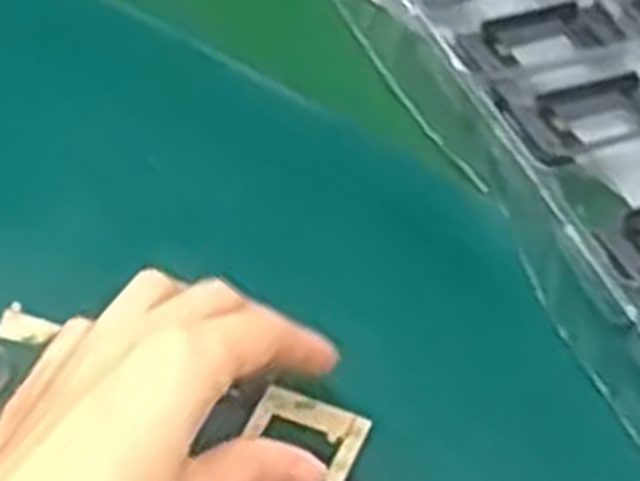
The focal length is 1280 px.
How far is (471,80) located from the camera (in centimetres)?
53.8

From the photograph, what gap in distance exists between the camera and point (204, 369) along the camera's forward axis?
14.40 inches

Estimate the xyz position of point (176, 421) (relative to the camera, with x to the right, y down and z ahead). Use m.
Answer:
(-0.039, 0.050, 0.355)

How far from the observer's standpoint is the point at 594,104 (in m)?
0.528

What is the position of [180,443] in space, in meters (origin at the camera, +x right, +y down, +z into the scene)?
(-0.038, 0.056, 0.357)

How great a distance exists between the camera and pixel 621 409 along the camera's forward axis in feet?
1.455

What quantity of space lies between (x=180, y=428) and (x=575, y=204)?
0.205 meters

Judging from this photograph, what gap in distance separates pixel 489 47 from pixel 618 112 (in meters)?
0.064

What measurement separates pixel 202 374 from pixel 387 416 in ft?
0.347

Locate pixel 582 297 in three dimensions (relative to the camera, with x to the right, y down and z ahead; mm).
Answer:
(97, 21, 470)

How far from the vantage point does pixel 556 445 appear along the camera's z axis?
44.0cm

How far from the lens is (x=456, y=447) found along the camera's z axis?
1.445 feet

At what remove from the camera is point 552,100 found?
528 mm

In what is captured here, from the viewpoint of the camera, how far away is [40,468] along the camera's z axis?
1.124 feet

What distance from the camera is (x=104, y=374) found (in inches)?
14.26

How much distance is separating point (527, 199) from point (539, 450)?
11.1cm
